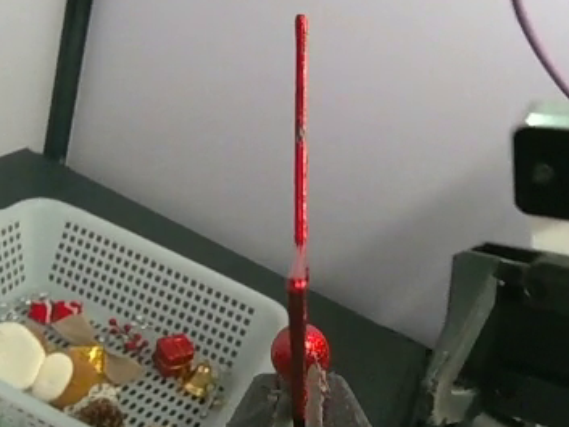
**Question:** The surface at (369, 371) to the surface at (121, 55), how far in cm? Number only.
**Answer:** 61.7

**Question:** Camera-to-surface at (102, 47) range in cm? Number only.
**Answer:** 101.5

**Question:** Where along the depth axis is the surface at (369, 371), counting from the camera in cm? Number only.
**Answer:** 82.6

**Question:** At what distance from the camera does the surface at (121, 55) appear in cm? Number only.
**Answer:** 100.8

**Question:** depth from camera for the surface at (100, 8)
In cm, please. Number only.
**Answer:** 99.1

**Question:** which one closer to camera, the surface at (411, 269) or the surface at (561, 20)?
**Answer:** surface at (561, 20)

